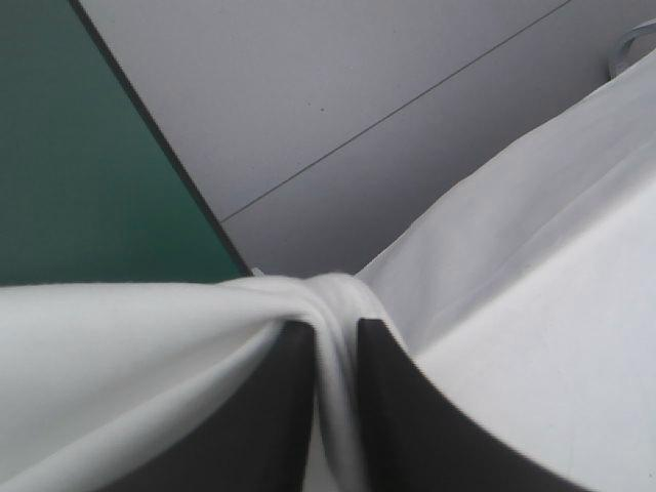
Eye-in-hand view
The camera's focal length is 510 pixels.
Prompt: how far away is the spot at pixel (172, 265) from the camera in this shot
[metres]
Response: Roughly 0.163 metres

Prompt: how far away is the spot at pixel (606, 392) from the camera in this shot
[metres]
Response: Roughly 0.301 metres

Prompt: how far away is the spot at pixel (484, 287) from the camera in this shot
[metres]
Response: Roughly 0.312 metres

